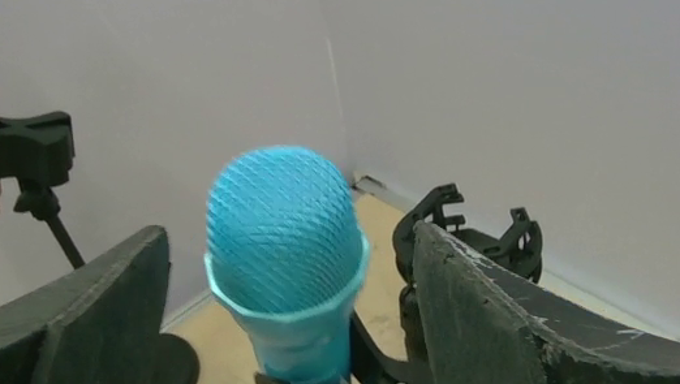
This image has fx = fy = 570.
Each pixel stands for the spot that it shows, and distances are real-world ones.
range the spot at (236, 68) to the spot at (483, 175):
31.2 centimetres
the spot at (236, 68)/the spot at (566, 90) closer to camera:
the spot at (566, 90)
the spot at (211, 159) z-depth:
68.5 centimetres
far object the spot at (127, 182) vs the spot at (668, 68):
the spot at (127, 182)
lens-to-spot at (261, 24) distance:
65.9 centimetres
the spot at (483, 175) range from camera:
65.1 centimetres
